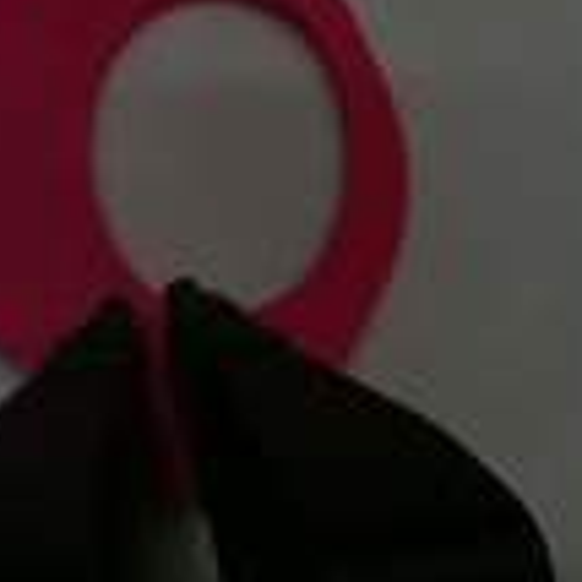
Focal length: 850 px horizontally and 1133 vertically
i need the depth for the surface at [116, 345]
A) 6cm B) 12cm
B
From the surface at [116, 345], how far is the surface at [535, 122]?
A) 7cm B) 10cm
B
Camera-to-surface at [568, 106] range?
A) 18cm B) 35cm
A
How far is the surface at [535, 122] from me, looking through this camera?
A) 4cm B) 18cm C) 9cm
B
